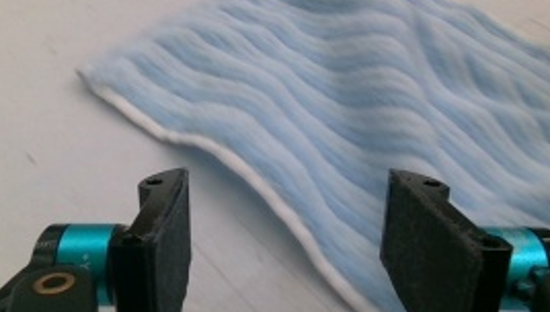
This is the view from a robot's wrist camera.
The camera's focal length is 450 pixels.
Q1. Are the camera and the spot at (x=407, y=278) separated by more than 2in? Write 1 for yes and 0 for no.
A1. 1

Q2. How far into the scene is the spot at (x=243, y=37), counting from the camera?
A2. 241mm

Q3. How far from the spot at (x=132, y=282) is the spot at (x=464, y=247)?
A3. 55mm

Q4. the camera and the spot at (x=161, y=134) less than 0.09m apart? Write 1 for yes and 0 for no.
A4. 0

